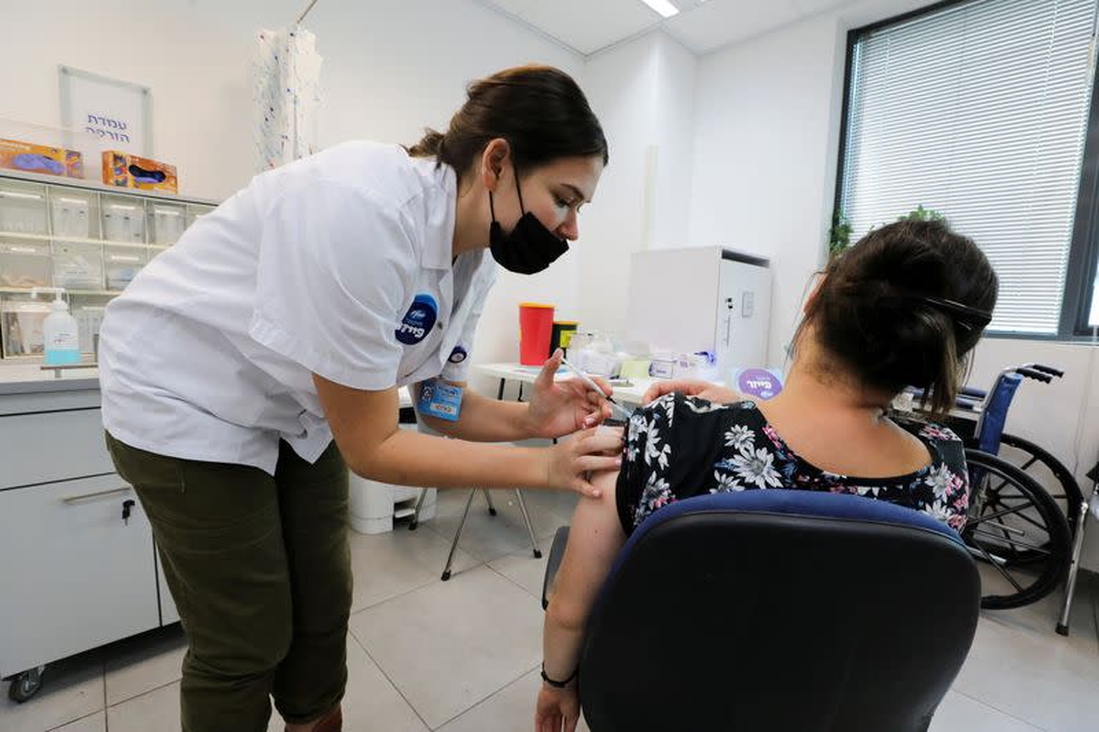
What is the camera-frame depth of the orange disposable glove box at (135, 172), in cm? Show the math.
Edge pixels: (101, 166), (178, 178)
Real size across the view ≈ 26.2 cm
Size in the image = √((178 - 101)² + (178 - 166)²) = 78 px
Focal length ≈ 520 px
Distance = focal length · real size / size in the image = 520 · 26.2 / 78 = 174.7 cm
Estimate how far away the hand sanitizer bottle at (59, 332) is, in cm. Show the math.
Edge pixels: (60, 288), (62, 367)
Real size across the view ≈ 21.4 cm
Size in the image = √((62 - 60)² + (367 - 288)²) = 79 px
Distance = focal length · real size / size in the image = 520 · 21.4 / 79 = 140.9 cm
